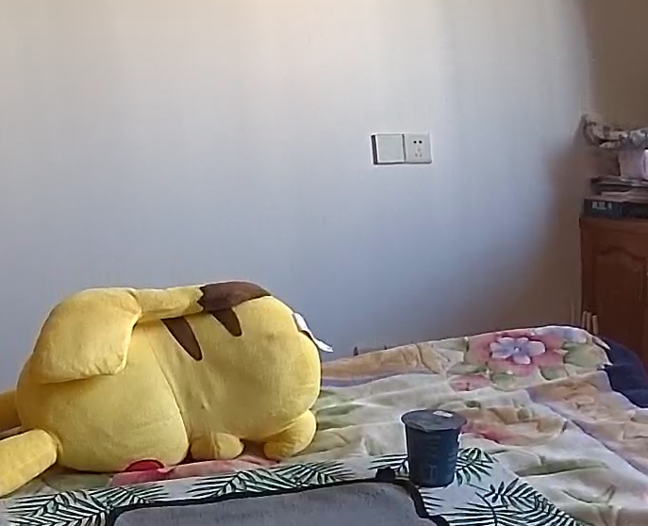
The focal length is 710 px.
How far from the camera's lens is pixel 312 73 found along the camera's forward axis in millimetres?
1885

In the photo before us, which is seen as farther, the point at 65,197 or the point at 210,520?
the point at 65,197

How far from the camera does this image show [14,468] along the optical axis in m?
0.70

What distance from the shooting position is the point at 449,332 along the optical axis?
203.0 centimetres

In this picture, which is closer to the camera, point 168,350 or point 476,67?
point 168,350

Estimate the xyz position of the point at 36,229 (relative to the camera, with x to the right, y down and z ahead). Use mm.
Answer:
(-744, -111, 1744)

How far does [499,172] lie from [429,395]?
1.14 m

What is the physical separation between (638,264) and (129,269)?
1.39 meters

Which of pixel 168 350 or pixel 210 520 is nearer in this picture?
pixel 210 520

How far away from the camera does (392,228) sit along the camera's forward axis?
1.97m

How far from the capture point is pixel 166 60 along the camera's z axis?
5.870ft

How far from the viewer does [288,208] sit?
6.227 ft

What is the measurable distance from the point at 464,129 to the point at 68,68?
1.09m

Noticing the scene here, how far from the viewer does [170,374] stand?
82.8 centimetres

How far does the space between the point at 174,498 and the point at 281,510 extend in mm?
123

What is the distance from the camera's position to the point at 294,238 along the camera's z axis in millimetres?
1908

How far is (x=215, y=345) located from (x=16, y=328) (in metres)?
1.13

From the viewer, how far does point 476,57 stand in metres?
1.99

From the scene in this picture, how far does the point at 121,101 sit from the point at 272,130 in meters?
0.40

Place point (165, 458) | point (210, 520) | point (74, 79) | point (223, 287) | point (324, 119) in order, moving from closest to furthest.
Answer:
point (210, 520)
point (165, 458)
point (223, 287)
point (74, 79)
point (324, 119)

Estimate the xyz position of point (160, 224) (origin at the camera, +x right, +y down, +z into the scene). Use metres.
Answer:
(-0.424, -0.107, 1.824)

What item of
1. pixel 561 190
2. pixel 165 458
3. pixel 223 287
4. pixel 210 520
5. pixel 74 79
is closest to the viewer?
pixel 210 520

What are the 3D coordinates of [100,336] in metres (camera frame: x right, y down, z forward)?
(-0.259, 0.081, 0.786)
